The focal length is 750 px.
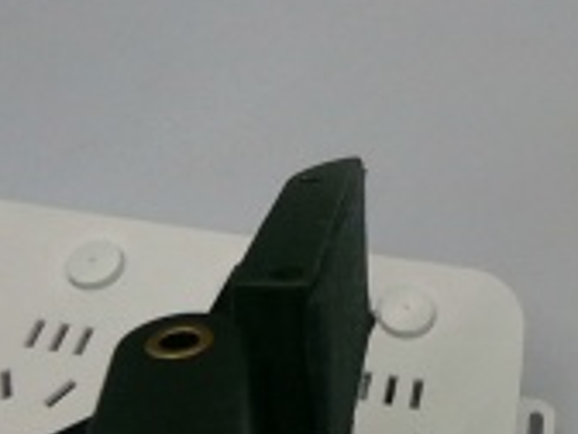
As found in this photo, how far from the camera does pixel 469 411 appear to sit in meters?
0.173

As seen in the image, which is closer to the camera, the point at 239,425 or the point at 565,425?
the point at 239,425

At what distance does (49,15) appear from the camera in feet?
1.109

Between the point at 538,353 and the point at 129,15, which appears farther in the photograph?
the point at 129,15

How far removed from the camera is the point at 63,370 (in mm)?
196

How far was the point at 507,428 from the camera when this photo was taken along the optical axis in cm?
16.9

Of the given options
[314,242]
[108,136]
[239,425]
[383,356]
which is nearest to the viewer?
[239,425]

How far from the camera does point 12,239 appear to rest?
8.84 inches

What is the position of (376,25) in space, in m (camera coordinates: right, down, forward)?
(0.037, -0.079, 0.312)

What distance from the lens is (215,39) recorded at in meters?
0.317

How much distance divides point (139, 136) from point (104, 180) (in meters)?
0.022

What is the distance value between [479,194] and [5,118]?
0.576ft

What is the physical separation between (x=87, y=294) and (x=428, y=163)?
0.395 ft

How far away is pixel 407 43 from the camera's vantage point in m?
0.304

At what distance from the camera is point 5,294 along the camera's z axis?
0.213 m

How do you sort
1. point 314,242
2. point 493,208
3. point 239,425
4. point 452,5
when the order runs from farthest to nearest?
point 452,5 > point 493,208 > point 314,242 > point 239,425

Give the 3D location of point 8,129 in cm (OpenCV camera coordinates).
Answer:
(-9.8, -3.1, 29.8)

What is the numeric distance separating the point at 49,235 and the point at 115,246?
0.020 meters

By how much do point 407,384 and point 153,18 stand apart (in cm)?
20.9

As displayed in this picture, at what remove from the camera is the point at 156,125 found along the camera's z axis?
0.952 ft

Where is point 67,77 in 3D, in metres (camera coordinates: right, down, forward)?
(-0.082, -0.053, 0.312)

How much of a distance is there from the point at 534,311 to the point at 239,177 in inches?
4.41
